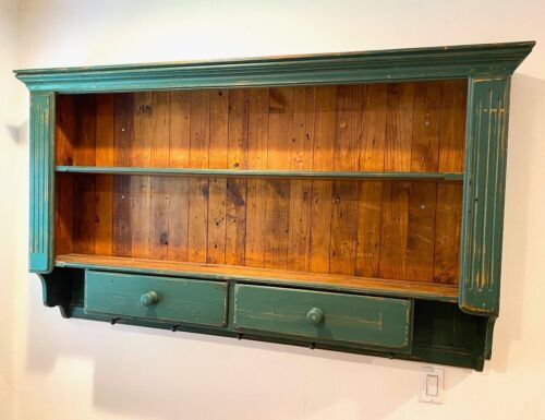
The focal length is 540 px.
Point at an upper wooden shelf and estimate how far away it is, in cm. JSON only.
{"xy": [258, 175], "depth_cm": 173.9}
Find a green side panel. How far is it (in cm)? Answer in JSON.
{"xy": [484, 195], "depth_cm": 153.6}
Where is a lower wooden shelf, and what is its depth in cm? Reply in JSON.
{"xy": [262, 277], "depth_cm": 171.8}
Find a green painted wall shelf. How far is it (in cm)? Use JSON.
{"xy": [286, 286], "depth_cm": 170.1}
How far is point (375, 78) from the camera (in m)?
1.61
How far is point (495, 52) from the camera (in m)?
1.51
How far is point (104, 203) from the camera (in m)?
2.02
